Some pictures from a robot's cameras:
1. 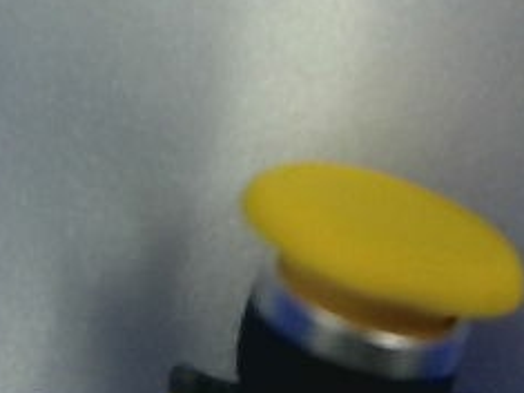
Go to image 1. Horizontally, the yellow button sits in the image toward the right.
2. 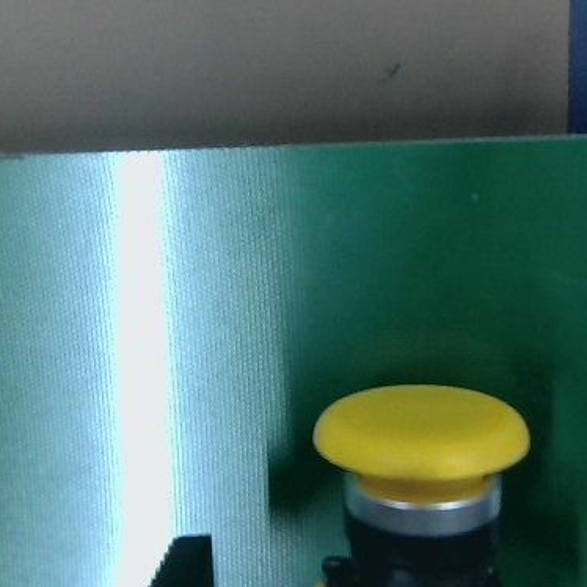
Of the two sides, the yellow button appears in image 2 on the right.
